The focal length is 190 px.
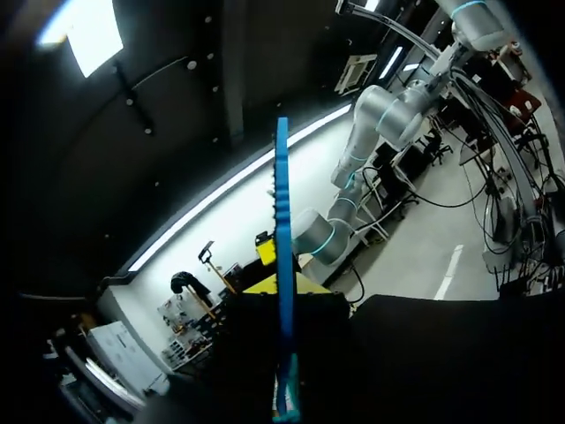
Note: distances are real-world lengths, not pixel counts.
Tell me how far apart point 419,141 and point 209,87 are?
3.996 m

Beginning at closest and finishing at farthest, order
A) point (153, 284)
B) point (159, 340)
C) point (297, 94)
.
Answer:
point (159, 340)
point (153, 284)
point (297, 94)

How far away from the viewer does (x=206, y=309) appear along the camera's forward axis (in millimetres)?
2161

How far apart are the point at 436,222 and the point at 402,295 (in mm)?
1085

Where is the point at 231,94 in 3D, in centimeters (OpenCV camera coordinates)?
(-74.7, -152.7, 211.3)

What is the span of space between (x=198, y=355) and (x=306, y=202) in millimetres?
3328

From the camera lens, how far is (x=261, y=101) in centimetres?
300.2

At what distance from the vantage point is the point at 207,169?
10.171 ft

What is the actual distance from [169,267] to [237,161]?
2355mm

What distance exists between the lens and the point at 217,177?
3.110m

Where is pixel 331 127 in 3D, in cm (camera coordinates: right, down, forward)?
(106.1, -190.1, 405.5)

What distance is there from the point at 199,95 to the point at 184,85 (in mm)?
319

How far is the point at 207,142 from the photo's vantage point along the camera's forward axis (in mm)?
2944

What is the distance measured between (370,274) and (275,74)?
3506 millimetres

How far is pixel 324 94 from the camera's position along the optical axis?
3.980 m

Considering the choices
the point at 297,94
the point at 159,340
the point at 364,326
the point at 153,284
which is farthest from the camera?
the point at 297,94

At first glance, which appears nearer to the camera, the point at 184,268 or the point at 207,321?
the point at 207,321

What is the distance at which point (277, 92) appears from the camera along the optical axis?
3055mm

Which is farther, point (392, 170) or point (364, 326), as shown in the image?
point (392, 170)

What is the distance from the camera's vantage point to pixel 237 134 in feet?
9.698

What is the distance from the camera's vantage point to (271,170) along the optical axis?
3.524m

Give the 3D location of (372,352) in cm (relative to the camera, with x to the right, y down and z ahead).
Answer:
(24.3, 41.1, 36.8)

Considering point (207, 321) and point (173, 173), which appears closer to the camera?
point (207, 321)
